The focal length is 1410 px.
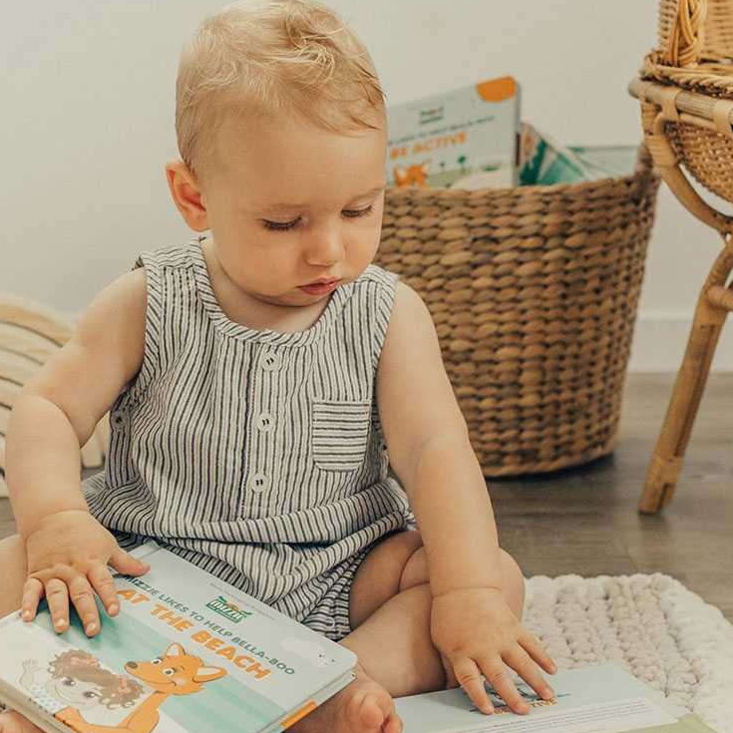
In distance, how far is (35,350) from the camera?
4.98 feet

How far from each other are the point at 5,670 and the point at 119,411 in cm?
29

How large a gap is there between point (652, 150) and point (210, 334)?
488 millimetres

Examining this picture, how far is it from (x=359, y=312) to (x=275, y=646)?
0.28 meters

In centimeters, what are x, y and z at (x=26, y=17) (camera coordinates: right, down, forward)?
(-44, -46, 186)

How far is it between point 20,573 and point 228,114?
0.36 meters

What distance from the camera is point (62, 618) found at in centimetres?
93

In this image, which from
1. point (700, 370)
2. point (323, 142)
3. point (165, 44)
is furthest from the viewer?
point (165, 44)

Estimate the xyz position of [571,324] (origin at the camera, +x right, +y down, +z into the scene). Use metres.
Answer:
(0.23, -0.05, 1.53)

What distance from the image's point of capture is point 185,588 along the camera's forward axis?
100 centimetres

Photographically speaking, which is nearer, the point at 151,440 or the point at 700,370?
the point at 151,440

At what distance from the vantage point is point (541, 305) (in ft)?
4.97

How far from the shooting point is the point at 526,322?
1520 millimetres

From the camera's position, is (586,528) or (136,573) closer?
(136,573)

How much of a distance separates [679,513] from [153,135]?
0.89m

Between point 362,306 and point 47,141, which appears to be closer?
point 362,306

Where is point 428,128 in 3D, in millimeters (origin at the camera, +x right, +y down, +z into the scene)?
(68, -261, 1540)

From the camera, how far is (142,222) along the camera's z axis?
1.92 m

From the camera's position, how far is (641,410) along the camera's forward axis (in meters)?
1.82

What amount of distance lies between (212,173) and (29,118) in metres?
1.00

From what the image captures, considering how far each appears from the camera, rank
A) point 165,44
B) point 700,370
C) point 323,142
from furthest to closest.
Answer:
point 165,44 → point 700,370 → point 323,142

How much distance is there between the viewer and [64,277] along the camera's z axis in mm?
1939

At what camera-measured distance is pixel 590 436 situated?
1611mm
